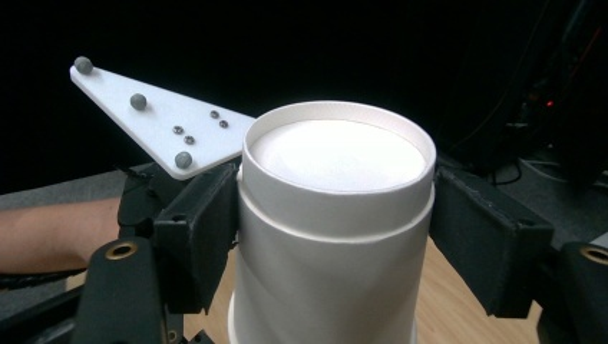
The camera is separated from point 508,162 by 171 centimeters.
Point 549,50 lies at roughly 160 centimeters from the camera.
Judging by eye, point 575,178 is 149 centimeters from the camera.
From where the picture was taken, point 456,242 is about 9 centimeters away.
The range from the camera to point 509,156 is 170 centimeters.
